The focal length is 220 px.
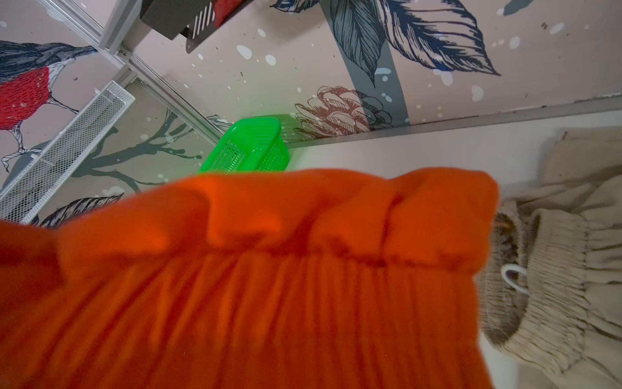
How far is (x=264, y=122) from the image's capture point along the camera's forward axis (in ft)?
1.911

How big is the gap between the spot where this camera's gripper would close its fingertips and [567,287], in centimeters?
25.5

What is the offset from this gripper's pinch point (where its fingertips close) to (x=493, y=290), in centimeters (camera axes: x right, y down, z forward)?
(20.7, 5.4, 15.0)

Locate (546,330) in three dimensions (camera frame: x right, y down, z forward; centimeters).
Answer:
(20.6, 11.4, 19.0)

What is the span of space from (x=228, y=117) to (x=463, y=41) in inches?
24.25

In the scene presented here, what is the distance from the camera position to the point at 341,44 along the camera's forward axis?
1.276ft

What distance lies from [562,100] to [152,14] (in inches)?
22.57

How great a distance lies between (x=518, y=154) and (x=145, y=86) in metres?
0.876

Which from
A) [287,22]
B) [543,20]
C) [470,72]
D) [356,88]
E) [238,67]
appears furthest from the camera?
[238,67]

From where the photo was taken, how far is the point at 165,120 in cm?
68.1

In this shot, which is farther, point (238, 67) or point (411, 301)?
point (238, 67)

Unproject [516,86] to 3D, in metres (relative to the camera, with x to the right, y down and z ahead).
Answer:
(0.321, -0.152, 0.338)

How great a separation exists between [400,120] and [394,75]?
3.79 inches

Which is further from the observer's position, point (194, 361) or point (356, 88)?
point (356, 88)

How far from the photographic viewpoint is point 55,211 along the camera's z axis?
0.514 m

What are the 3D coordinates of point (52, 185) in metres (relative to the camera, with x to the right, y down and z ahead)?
(-0.552, -0.011, 0.467)

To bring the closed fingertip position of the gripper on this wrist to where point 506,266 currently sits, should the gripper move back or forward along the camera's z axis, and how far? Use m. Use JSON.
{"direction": "forward", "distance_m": 0.140}

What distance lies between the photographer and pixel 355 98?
46.7cm

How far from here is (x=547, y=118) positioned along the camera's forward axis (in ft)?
1.024

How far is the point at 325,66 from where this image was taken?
1.426 feet

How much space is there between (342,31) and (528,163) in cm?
33.5

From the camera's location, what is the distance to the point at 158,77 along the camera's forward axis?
0.639 m

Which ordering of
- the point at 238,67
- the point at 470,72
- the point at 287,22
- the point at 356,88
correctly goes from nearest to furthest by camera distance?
the point at 470,72 < the point at 287,22 < the point at 356,88 < the point at 238,67

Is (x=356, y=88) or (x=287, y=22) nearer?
(x=287, y=22)

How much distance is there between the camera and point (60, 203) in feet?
1.707

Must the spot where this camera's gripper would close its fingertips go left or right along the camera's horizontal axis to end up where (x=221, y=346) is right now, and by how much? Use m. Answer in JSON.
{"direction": "left", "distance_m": 0.031}

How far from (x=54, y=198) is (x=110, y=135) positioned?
183mm
